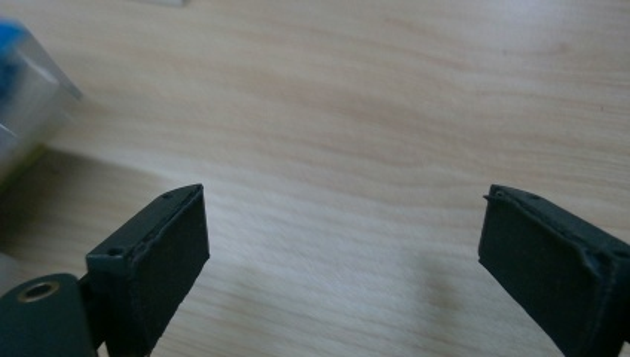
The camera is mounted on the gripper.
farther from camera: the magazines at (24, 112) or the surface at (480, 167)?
the surface at (480, 167)
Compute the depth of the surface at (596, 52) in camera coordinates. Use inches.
about 6.6 in
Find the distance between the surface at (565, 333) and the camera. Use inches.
about 2.6 in
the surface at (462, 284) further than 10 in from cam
no
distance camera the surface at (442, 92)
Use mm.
about 158 mm
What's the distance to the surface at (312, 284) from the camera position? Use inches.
about 4.6 in
